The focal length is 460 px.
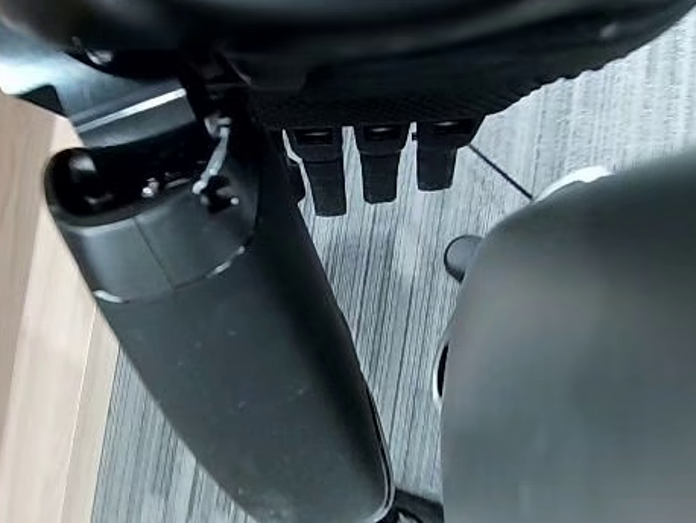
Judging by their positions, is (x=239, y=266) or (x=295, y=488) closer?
(x=239, y=266)

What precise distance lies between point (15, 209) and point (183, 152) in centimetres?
63.5

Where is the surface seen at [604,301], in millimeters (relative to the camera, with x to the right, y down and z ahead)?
(39, 6, 73)

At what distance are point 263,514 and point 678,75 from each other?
632 millimetres

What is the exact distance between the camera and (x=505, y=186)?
55.6 centimetres

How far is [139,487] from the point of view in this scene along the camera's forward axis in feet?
2.014

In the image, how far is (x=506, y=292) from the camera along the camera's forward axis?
0.085m

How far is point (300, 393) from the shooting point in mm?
79

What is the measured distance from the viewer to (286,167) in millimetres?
76

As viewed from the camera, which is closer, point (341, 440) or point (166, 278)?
point (166, 278)

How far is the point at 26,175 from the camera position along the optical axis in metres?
0.552

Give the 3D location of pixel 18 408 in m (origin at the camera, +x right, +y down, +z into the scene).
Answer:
(-0.407, 0.181, 0.555)

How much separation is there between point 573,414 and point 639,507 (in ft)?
0.113

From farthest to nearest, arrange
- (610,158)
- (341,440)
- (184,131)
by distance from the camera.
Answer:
(610,158)
(341,440)
(184,131)

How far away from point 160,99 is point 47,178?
2.0cm

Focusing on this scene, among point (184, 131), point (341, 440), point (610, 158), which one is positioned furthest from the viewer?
point (610, 158)

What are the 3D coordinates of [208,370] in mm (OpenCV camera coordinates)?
(-22, 17, 72)

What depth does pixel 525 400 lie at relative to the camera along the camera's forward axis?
0.260 ft

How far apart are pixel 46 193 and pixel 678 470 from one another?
0.370 feet

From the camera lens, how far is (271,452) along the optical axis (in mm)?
84

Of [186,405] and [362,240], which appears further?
[362,240]

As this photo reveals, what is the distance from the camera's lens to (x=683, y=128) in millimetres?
525

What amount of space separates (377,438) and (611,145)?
1.796 feet
